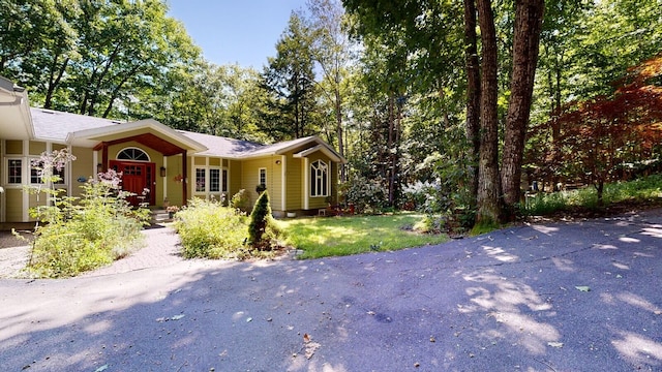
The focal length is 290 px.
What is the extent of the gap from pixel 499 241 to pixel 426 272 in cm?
188

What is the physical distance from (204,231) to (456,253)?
506 centimetres

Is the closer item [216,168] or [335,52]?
[216,168]

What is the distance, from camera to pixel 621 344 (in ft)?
6.68

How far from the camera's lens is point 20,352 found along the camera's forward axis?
2.45 meters

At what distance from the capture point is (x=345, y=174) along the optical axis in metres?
20.4

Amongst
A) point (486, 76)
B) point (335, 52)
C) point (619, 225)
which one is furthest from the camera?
point (335, 52)

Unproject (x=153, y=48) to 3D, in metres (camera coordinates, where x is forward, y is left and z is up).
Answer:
(19.20, 11.91, 9.27)

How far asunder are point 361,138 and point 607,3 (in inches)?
538

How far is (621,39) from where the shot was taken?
11.3m

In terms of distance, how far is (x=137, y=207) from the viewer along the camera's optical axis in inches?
433

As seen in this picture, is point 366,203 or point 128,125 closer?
point 128,125

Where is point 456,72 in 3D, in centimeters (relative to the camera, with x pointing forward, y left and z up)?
(837, -368, 331)

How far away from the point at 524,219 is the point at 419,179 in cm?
1067

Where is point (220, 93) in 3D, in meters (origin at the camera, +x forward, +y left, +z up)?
(23.72, 9.13, 7.68)

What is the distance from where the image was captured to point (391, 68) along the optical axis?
775cm

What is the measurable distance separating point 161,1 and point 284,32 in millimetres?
9089

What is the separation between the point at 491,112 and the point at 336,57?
1308cm

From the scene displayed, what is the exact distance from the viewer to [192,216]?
704 cm

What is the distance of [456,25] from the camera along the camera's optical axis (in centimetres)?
805

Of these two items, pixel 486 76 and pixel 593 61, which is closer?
pixel 486 76

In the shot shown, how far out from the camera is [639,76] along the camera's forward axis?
6.29m

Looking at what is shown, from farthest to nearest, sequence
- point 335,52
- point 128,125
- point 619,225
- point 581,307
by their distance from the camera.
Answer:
point 335,52 → point 128,125 → point 619,225 → point 581,307
